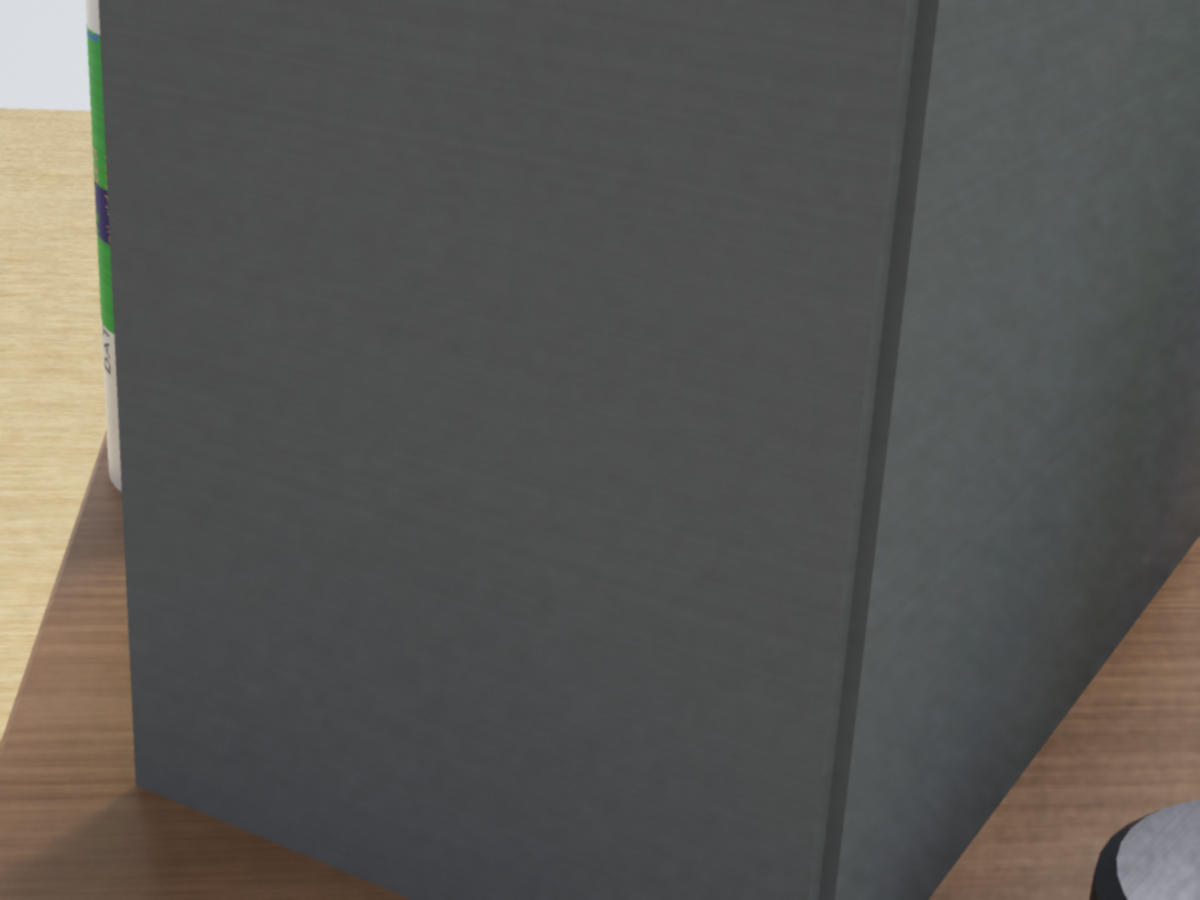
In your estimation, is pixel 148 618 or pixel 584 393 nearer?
pixel 584 393

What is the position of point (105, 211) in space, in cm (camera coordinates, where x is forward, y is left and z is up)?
(61.0, 16.0, 7.7)

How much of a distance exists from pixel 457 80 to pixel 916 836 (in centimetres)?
19.7

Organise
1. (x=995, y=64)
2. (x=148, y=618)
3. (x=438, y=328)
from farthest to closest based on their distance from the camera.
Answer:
1. (x=148, y=618)
2. (x=438, y=328)
3. (x=995, y=64)

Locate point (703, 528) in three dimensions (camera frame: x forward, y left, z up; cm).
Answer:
(36.5, -2.0, -1.5)

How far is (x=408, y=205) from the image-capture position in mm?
378

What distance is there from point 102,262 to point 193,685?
0.705 feet

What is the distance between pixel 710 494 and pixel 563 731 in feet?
0.227

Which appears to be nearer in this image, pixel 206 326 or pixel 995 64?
pixel 995 64

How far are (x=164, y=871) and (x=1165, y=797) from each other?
0.257 meters

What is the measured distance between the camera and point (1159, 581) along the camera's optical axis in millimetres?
612

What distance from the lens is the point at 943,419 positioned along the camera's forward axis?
1.219 feet

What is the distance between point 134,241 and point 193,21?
2.14 inches

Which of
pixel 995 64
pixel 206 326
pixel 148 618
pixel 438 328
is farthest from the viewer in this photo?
pixel 148 618

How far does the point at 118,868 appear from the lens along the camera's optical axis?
443 mm

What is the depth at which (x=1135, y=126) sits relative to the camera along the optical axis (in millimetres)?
449

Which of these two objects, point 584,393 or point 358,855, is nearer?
point 584,393

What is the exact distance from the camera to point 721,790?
0.382 m

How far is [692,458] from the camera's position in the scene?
36.2 cm

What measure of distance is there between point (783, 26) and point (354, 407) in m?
0.130

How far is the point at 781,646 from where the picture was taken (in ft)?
1.195

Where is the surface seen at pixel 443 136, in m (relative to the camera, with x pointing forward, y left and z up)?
(0.369, 0.031, 0.061)

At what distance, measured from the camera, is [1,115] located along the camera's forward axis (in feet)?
16.075
